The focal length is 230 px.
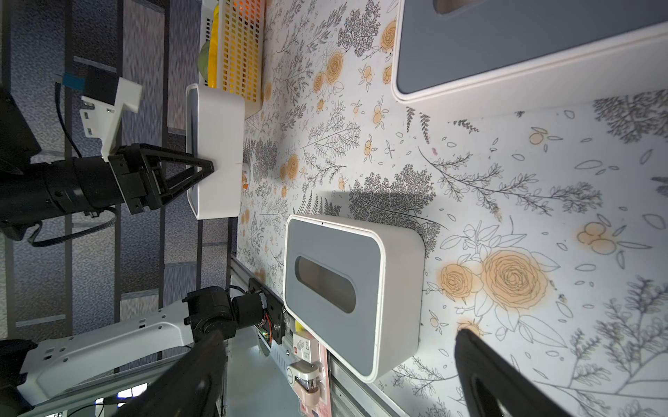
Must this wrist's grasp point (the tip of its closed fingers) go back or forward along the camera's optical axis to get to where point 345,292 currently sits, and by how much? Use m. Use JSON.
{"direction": "forward", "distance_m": 0.126}

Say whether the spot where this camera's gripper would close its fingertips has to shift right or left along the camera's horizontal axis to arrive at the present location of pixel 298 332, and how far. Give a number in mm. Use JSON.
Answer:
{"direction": "left", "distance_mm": 65}

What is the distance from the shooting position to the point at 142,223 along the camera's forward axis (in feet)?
2.05

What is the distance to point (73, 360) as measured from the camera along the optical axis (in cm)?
34.1

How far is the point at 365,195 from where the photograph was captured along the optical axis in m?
0.29

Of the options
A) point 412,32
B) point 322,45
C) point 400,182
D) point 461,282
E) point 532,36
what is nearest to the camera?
point 532,36

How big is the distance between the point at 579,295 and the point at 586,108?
0.11 metres

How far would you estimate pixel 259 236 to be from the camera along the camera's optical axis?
571mm

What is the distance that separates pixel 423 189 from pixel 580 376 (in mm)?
155

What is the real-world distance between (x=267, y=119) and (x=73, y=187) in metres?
0.36

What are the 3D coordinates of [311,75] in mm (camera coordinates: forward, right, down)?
(391, -43, -209)

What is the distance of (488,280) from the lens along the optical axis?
18.0 centimetres

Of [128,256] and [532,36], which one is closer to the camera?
[532,36]

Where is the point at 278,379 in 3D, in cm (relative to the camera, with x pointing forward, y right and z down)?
(47.0, -12.0, 31.8)

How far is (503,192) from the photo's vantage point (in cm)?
17.5

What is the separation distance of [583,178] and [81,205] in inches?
17.83

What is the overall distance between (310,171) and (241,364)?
0.59m

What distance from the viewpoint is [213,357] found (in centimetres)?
8.9

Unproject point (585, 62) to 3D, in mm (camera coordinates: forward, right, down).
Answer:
(104, 111, -61)

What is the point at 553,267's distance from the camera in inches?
5.97

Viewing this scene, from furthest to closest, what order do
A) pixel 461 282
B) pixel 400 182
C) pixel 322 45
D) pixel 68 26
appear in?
pixel 68 26 → pixel 322 45 → pixel 400 182 → pixel 461 282

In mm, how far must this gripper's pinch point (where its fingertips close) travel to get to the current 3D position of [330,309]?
150

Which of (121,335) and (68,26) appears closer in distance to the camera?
(121,335)

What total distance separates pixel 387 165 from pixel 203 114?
0.822 ft

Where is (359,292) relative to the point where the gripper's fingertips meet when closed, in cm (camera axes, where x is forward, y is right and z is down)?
(11.1, 1.9, 1.7)

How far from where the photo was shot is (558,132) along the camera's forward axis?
0.15 m

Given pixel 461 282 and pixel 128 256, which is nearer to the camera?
pixel 461 282
